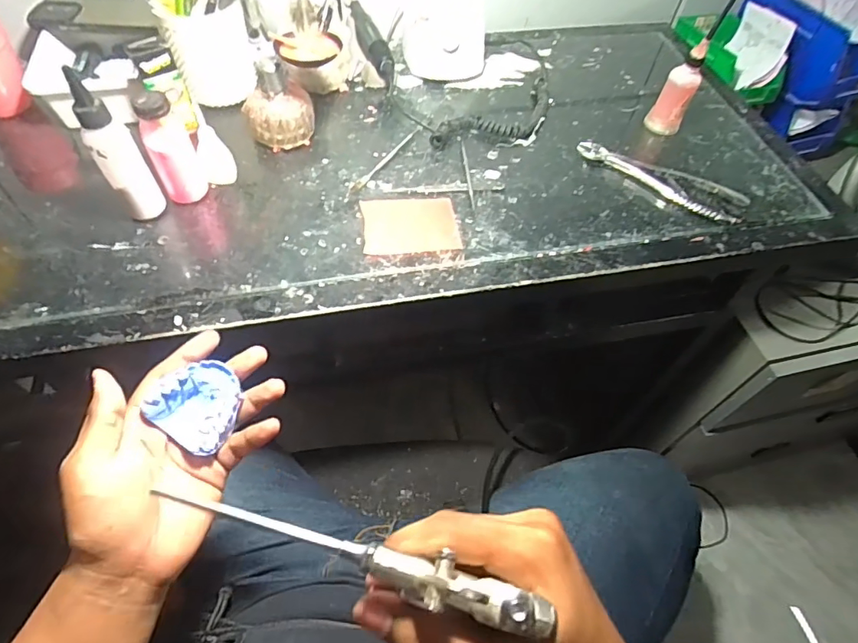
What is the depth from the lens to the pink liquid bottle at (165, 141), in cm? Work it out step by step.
Opposite edges: (145, 90), (193, 203)
True span across the view ≈ 12.2 cm
Span in pixels = √((193 - 145)² + (203 - 90)²) = 123 px
Focal length ≈ 500 px
Depth = focal length · true span / span in pixels = 500 · 12.2 / 123 = 49.6 cm
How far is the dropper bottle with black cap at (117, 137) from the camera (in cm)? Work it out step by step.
Opposite edges: (63, 65), (155, 218)
True span across the view ≈ 16.7 cm
Span in pixels = √((155 - 63)² + (218 - 65)²) = 179 px
Depth = focal length · true span / span in pixels = 500 · 16.7 / 179 = 46.6 cm
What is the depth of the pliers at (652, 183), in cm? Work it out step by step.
Opposite edges: (578, 143), (735, 223)
True span across the view ≈ 20.7 cm
Span in pixels = √((735 - 578)² + (223 - 143)²) = 176 px
Depth = focal length · true span / span in pixels = 500 · 20.7 / 176 = 58.8 cm
